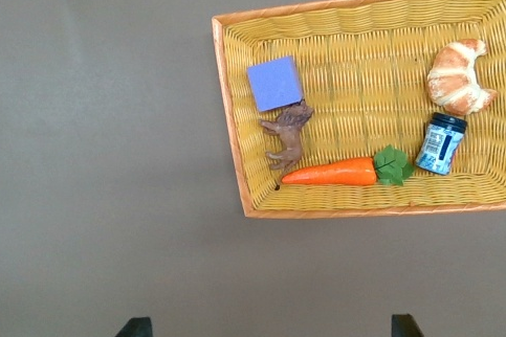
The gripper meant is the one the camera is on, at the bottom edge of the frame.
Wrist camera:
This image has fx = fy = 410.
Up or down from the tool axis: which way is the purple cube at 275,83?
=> up
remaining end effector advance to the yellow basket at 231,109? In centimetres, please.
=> 40.4
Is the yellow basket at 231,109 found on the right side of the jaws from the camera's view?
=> Nope
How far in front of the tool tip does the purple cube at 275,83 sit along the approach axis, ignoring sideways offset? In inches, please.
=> 15.4
